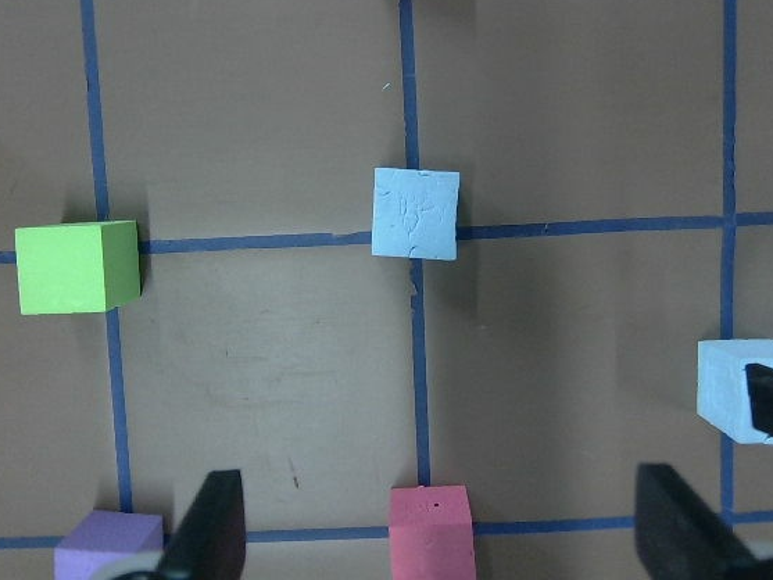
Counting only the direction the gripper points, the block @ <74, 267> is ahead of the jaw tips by 29.2 centimeters.
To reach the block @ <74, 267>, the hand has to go left.
